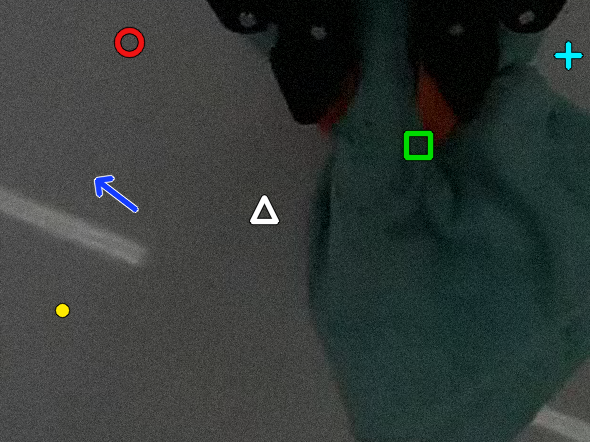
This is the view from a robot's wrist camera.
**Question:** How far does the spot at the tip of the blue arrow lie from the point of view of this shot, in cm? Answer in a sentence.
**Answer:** The range from the camera to the spot at the tip of the blue arrow is 22.8 cm.

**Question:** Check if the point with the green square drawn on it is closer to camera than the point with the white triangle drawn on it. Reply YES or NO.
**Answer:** YES.

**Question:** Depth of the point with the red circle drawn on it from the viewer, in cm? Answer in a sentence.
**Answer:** The distance between the lens and the point with the red circle drawn on it is 21.6 cm.

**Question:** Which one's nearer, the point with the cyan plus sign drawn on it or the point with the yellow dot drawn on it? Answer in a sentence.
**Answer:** Looking at the point with the cyan plus sign drawn on it and the point with the yellow dot drawn on it, the camera sits closer to the point with the cyan plus sign drawn on it.

